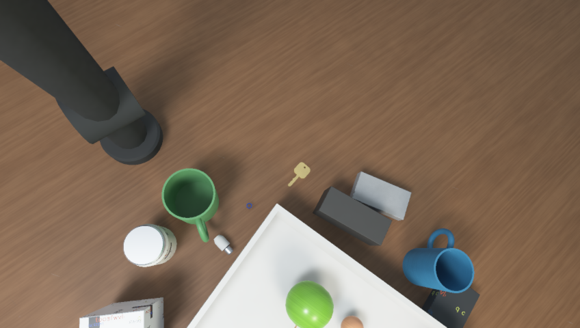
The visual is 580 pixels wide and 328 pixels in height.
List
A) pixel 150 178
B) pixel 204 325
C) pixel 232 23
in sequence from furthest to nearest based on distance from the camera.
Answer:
pixel 232 23, pixel 150 178, pixel 204 325

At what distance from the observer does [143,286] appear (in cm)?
60.2

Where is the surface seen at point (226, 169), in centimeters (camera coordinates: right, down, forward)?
(-11.9, 1.1, 66.7)

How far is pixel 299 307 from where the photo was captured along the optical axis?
0.557 m

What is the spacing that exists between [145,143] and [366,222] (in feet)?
1.350

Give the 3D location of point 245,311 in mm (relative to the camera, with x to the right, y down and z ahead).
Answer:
(-77, 254, 612)

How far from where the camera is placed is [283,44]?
2.439ft

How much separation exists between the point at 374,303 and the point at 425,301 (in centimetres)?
10.1

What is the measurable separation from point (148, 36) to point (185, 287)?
486 millimetres

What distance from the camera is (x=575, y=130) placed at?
31.40 inches

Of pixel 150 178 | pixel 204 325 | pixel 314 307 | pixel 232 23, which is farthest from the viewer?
pixel 232 23

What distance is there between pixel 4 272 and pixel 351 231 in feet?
1.908

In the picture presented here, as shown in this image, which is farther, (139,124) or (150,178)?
(150,178)

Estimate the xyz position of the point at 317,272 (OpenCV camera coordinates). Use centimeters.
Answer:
(5.0, 19.8, 64.4)

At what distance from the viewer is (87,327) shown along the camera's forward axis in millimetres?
463

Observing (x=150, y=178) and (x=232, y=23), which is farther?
(x=232, y=23)

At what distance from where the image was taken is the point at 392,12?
31.53 inches

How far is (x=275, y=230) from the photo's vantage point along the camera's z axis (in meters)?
0.651

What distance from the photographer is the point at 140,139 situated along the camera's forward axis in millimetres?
604

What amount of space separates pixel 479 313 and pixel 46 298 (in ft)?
2.502

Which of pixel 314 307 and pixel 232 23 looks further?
pixel 232 23

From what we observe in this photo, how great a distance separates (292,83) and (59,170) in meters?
0.459

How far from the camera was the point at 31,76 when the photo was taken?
1.009ft
